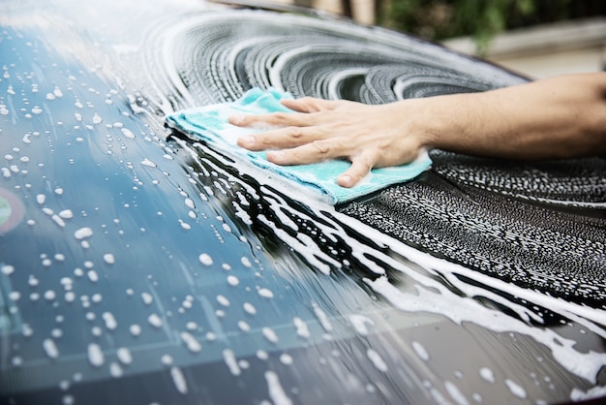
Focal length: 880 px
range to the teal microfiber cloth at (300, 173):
777 millimetres
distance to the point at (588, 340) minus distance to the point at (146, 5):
-375 millimetres
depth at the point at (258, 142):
807 millimetres
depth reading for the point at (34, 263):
623 millimetres
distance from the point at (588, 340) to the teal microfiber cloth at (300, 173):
276 millimetres
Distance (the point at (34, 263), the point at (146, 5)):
500 millimetres
